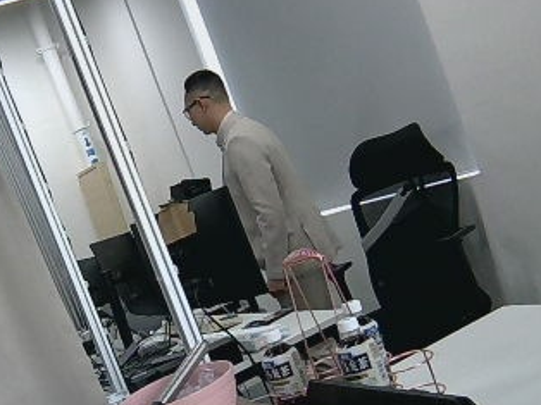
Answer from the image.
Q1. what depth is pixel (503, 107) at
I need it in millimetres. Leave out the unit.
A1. 3203

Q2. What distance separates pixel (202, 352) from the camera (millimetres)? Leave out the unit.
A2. 1337

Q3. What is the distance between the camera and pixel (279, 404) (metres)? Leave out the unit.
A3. 1.295

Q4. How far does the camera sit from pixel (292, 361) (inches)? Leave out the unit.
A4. 50.7

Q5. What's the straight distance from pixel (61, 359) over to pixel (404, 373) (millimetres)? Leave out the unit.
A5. 976

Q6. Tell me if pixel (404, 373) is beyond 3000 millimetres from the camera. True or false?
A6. false

